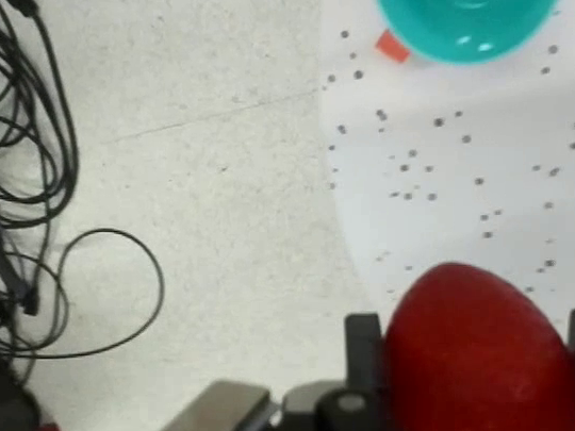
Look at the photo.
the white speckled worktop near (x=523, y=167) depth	0.30 m
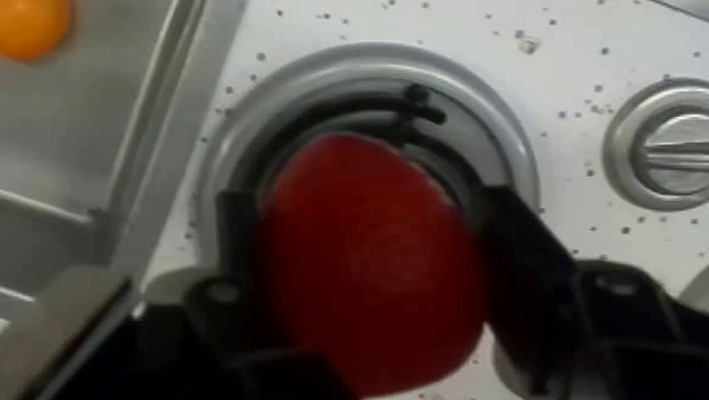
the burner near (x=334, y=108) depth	0.35 m
